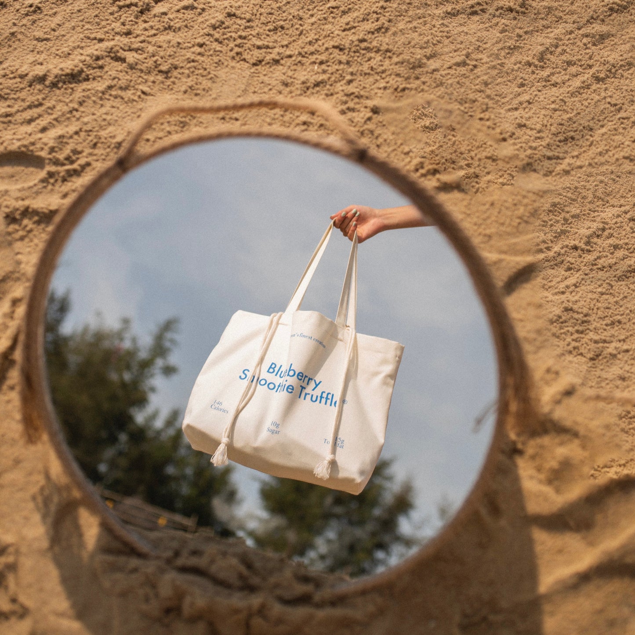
the mirror frame near 340,148 width (centimetres): 58
measured depth of the mirror frame near 340,148 (centimetres): 86
